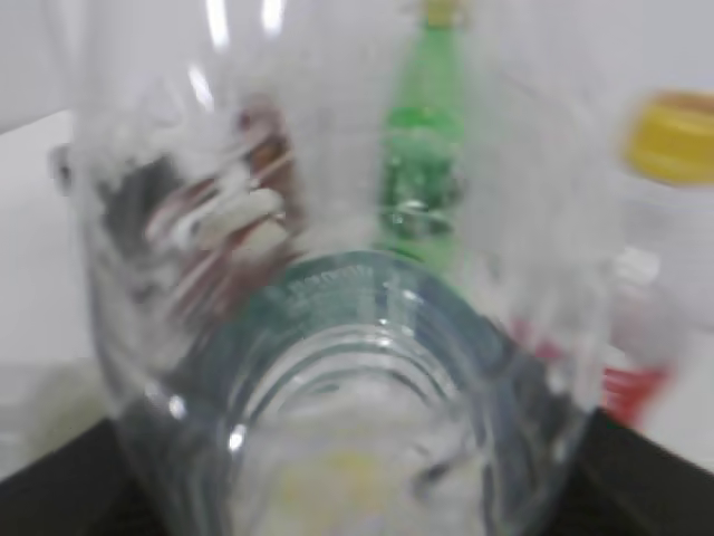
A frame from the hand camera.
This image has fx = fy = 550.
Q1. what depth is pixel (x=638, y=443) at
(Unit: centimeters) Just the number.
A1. 7.3

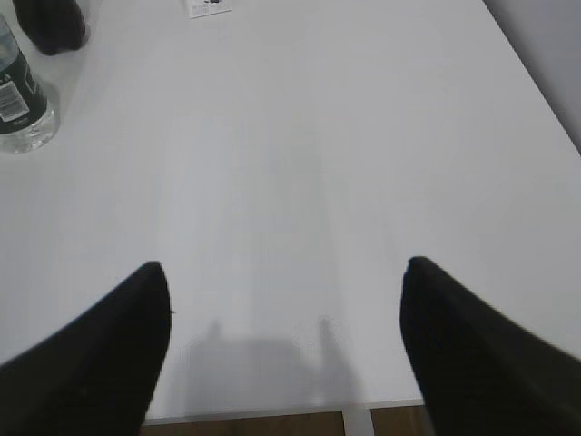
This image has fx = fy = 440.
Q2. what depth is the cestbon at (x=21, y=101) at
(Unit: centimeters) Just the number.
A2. 33.2

